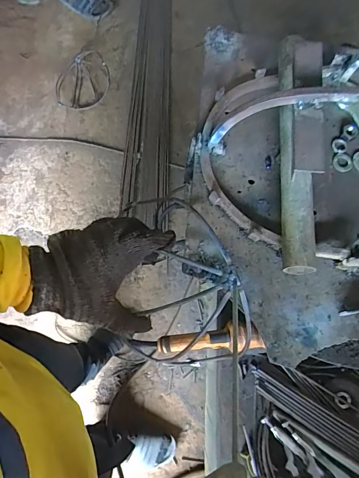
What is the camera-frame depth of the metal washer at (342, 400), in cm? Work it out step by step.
Edge pixels: (343, 391), (343, 409)
True size across the view ~ 3.3 cm
Apparent size = 409 - 391 = 18 px
Focal length ~ 350 px
Distance = focal length * true size / apparent size = 350 * 3.3 / 18 = 64.2 cm
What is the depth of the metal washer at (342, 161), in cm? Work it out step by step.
Edge pixels: (332, 163), (352, 163)
True size across the view ~ 2.5 cm
Apparent size = 352 - 332 = 20 px
Distance = focal length * true size / apparent size = 350 * 2.5 / 20 = 43.8 cm
